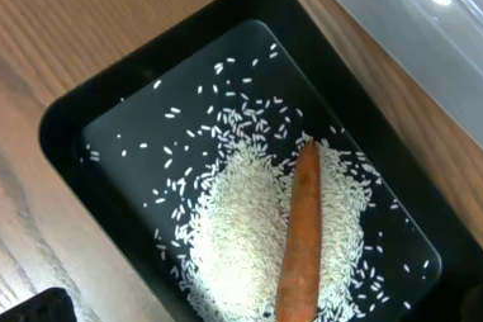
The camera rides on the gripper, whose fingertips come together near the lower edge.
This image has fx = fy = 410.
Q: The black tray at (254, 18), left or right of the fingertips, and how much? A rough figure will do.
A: 0.01 metres left
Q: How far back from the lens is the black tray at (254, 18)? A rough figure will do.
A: 0.30 metres
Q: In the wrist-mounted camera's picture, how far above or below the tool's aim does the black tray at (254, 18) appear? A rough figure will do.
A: 0.03 metres up
